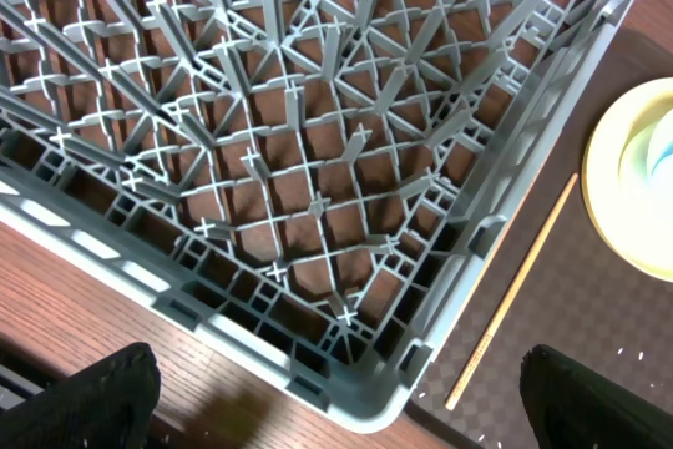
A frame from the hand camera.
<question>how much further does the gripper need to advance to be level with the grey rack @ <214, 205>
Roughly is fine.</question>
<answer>24 centimeters.</answer>
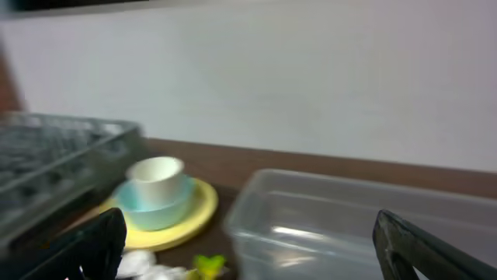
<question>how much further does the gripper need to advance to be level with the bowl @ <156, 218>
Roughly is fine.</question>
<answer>21 centimeters.</answer>
